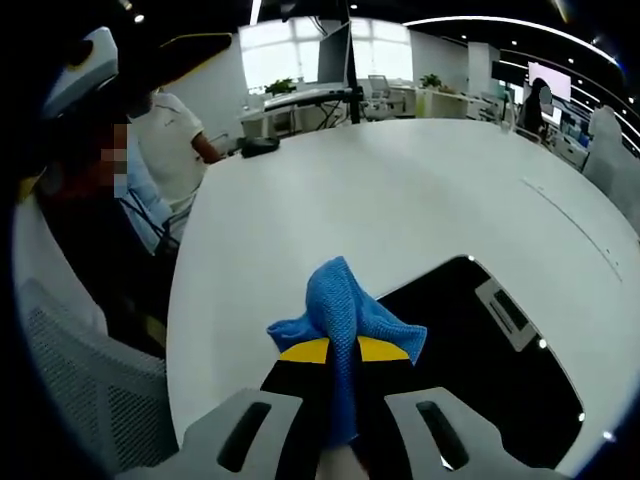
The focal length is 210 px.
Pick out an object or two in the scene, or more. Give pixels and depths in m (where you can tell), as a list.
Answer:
- mirror (490, 370)
- blue cleaning cloth (341, 300): 0.121 m
- white tabletop (401, 190): 0.259 m

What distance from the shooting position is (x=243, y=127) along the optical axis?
85.93 inches

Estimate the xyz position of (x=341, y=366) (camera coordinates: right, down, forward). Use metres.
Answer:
(0.005, 0.062, 0.095)

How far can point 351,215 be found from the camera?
0.23 m

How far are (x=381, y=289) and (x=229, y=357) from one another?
0.13 meters

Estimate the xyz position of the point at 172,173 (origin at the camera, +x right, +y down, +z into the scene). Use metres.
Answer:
(-0.660, -0.299, 0.656)

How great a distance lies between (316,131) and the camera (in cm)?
53.2

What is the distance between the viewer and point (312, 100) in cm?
53.1

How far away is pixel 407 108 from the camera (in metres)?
3.31

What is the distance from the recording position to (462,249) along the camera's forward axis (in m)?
0.18

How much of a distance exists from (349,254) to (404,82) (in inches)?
191.65

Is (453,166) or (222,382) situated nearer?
(222,382)

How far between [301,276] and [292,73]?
177.28 inches

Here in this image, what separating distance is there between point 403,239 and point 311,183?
165 millimetres

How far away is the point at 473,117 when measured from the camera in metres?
2.96

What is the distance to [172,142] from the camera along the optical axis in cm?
60.2

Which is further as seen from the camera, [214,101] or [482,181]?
[214,101]

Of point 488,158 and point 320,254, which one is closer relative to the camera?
point 320,254
